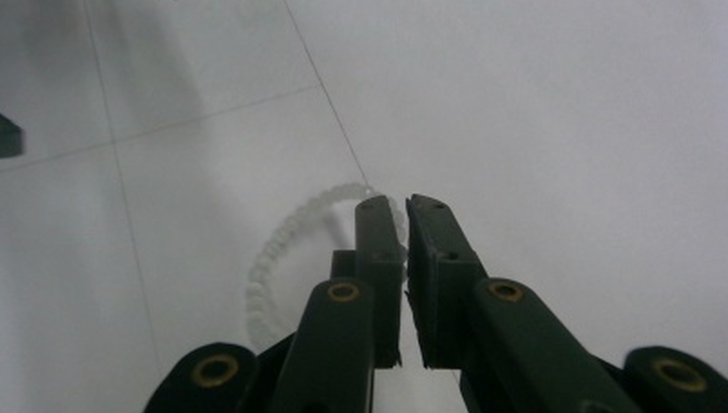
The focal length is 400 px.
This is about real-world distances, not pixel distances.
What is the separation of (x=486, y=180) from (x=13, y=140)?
0.512 ft

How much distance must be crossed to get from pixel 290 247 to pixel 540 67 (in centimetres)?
15.1

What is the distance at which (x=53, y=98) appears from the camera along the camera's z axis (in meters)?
0.168

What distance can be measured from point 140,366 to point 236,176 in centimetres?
7.6

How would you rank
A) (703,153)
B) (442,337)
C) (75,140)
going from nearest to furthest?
1. (442,337)
2. (75,140)
3. (703,153)

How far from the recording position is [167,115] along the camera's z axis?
0.556ft

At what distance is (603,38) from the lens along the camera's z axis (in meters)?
0.207

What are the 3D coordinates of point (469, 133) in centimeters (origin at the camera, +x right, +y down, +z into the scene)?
(4.8, -3.3, 17.7)

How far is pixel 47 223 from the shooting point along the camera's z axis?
5.79 inches

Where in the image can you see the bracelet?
[294, 241]

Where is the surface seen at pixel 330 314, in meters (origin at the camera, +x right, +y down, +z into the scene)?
(-0.006, 0.018, 0.066)

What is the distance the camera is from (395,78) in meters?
0.186

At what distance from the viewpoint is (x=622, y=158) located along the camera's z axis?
0.583ft

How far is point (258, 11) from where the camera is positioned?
0.196 m

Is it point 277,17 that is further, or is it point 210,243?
point 277,17

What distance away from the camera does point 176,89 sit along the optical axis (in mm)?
175

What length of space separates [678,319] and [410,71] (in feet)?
0.496

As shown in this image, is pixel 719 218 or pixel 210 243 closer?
pixel 210 243
